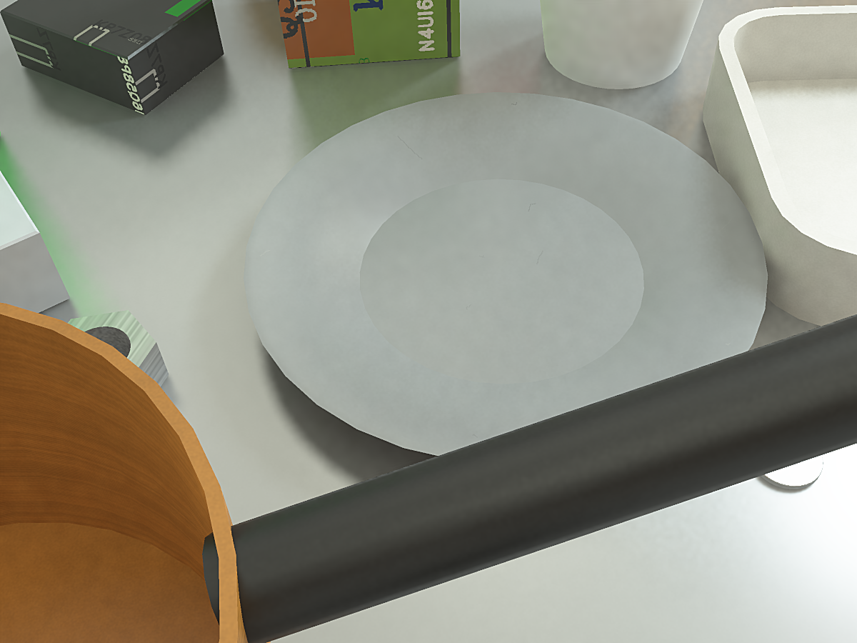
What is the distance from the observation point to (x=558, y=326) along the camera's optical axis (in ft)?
1.042

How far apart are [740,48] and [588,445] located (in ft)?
0.917

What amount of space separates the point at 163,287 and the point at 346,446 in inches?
3.89

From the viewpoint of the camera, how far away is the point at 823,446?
166 mm

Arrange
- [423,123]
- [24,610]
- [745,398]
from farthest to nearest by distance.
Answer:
1. [423,123]
2. [24,610]
3. [745,398]

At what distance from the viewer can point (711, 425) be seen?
163 millimetres

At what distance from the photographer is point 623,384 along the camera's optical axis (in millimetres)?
292

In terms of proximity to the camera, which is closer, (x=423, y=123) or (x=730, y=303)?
(x=730, y=303)

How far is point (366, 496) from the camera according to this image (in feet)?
0.551

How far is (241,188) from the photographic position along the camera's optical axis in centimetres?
37.6

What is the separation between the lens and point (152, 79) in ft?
1.326

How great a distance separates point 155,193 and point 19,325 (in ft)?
0.586

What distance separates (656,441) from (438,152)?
0.747 feet

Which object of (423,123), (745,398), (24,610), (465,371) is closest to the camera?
(745,398)

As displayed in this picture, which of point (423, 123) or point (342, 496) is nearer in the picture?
point (342, 496)

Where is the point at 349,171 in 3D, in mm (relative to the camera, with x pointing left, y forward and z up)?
(30, 360, 57)

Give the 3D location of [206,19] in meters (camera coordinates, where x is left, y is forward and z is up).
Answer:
(0.098, 0.419, 0.133)

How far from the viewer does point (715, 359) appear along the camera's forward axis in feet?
0.955

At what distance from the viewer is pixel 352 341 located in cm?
30.9

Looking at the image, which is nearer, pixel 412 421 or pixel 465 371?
pixel 412 421

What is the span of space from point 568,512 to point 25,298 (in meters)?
0.234

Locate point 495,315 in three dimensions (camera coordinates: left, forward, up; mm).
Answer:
(-23, 322, 2)

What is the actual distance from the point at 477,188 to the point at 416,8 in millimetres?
99
